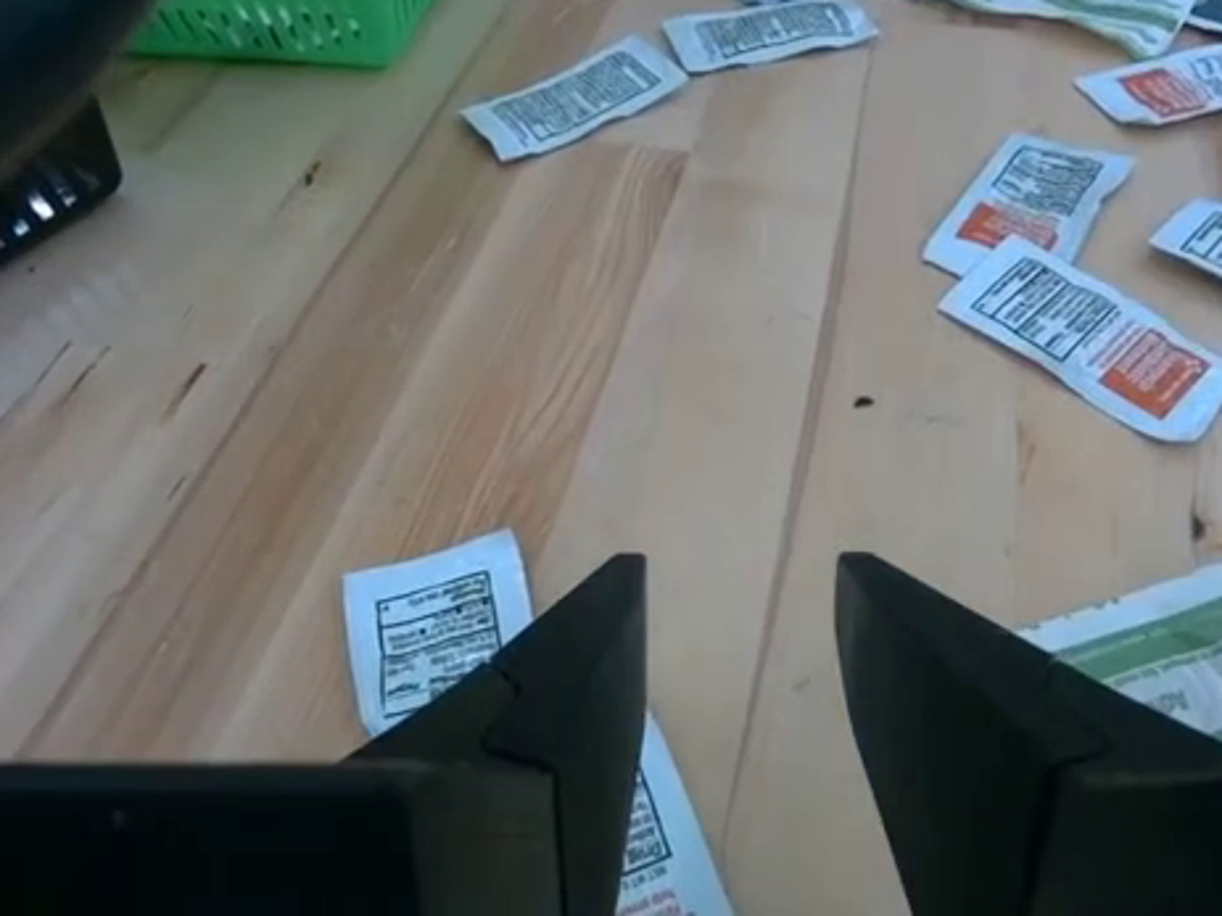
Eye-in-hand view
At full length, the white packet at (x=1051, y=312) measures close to 6.1cm.
